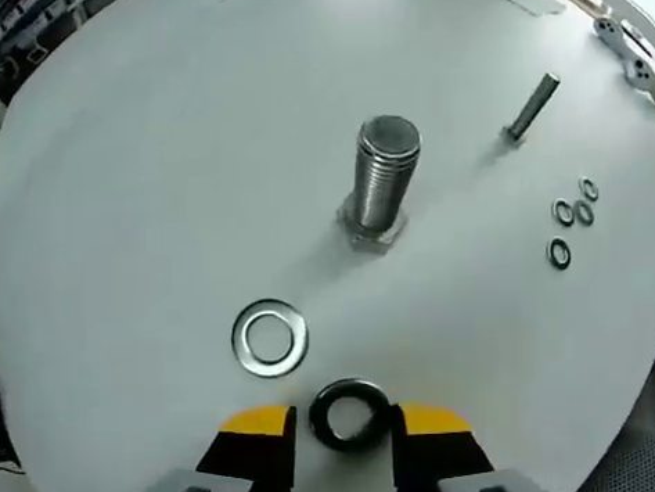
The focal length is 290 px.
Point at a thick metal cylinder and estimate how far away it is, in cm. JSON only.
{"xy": [387, 155], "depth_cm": 7.8}
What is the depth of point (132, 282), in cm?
14.0
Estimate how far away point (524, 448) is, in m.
0.12
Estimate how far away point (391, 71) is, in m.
0.17
